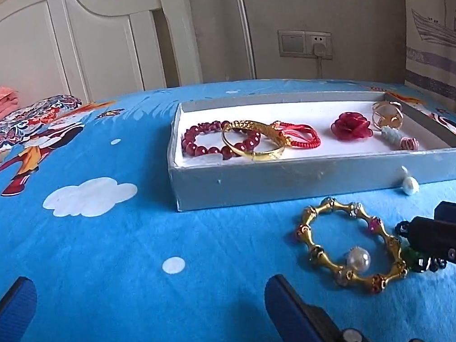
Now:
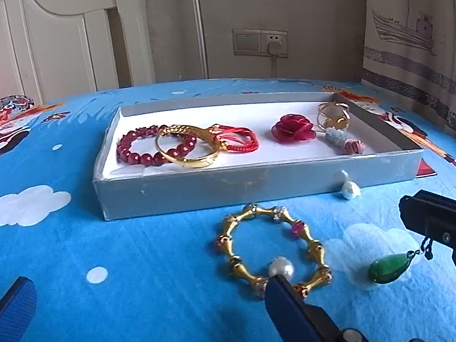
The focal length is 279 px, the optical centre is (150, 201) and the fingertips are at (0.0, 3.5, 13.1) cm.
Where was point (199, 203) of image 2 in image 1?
[271, 195]
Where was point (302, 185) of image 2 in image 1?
[366, 180]
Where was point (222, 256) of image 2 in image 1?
[302, 246]
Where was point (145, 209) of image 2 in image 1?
[219, 201]
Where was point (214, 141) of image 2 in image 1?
[279, 136]
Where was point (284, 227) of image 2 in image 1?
[360, 224]
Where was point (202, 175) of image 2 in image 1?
[274, 166]
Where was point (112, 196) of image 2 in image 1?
[187, 186]
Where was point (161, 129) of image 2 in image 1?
[224, 125]
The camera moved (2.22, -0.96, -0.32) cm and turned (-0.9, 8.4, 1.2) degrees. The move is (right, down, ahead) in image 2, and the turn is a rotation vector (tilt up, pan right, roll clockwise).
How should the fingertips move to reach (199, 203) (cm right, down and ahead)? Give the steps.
In image 1: (271, 195)
Lens distortion: too large to triangulate
Estimated depth ~ 18.6 cm
Right of the camera = (x - centre x) * depth / focal length = (199 - 150) * 18.6 / 279 = 3.3 cm
Down from the camera = (y - centre y) * depth / focal length = (203 - 201) * 18.6 / 279 = 0.1 cm
From the fingertips = (right, down, depth) - fingertips = (3.3, 0.1, 18.6) - (0.0, 3.5, 13.1) = (3.3, -3.4, 5.5) cm
Between the fingers? no
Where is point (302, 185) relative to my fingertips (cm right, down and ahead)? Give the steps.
In image 1: (366, 180)
Lens distortion: too large to triangulate
Estimated depth ~ 17.7 cm
Right of the camera ~ 10.8 cm
Down from the camera ~ -1.2 cm
From the fingertips = (right, down, depth) - fingertips = (10.8, -1.2, 17.7) - (0.0, 3.5, 13.1) = (10.8, -4.7, 4.6) cm
Between the fingers? no
